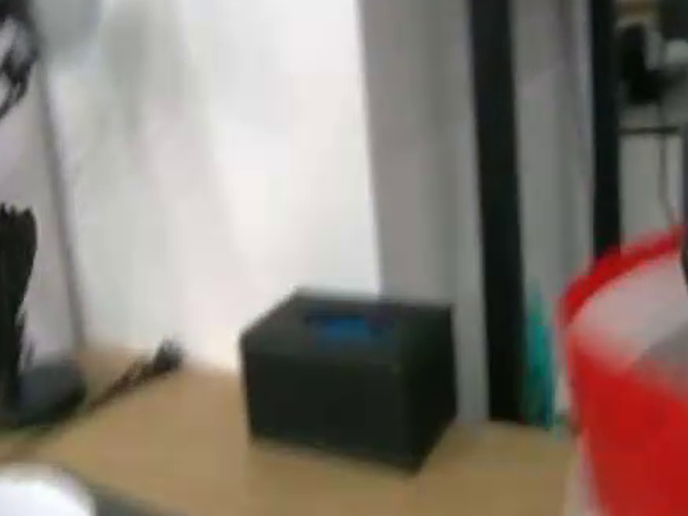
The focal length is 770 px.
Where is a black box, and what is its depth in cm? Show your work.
Pixel: (345, 374)
Edges: (242, 370), (455, 390)
Size in the image = sqrt((455 - 242)^2 + (390 - 370)^2) = 214 px
Physical size: about 22.7 cm
Distance from the camera = focal length * physical size / size in the image = 770 * 22.7 / 214 = 81.7 cm
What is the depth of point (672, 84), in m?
1.847
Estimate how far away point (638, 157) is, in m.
1.731
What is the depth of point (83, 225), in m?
1.175
